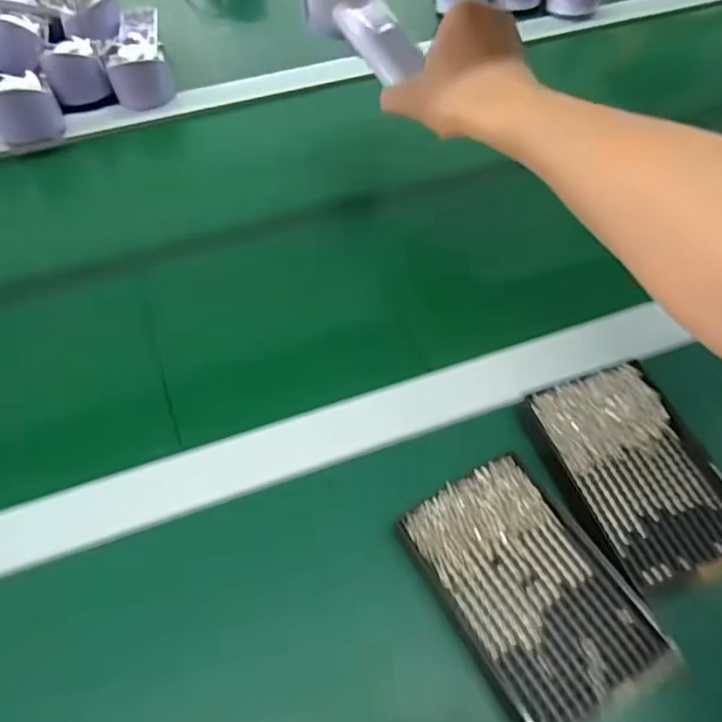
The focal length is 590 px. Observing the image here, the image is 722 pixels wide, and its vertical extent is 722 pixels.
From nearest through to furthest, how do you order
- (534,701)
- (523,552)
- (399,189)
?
(534,701), (523,552), (399,189)

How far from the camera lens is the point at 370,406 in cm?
43.3

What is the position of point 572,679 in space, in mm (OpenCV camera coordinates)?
(109, 163, 296)

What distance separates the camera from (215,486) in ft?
1.410

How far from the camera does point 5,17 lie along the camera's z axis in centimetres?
62.2

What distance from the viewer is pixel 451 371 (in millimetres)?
440

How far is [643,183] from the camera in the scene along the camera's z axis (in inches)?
12.44

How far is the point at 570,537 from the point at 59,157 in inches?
25.88

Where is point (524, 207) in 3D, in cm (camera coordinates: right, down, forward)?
(15.5, -14.5, 55.6)

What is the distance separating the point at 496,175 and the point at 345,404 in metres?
0.285

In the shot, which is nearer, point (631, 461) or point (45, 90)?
point (631, 461)

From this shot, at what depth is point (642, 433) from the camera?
37.2 cm

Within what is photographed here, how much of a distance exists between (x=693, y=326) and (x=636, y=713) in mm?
210

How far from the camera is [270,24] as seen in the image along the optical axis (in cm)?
90.1

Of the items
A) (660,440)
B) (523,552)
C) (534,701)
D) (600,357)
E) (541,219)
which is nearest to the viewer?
(534,701)

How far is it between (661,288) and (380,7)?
0.335m

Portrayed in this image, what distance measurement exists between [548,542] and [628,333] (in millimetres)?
170

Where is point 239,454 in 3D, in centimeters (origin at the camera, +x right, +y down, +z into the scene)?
(-8.9, 7.0, 43.5)

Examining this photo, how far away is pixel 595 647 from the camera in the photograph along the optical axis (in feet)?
0.999

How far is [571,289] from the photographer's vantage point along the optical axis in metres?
0.535

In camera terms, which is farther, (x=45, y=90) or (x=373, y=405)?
(x=45, y=90)

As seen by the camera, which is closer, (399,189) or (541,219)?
(541,219)

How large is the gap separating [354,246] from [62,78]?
34.7cm
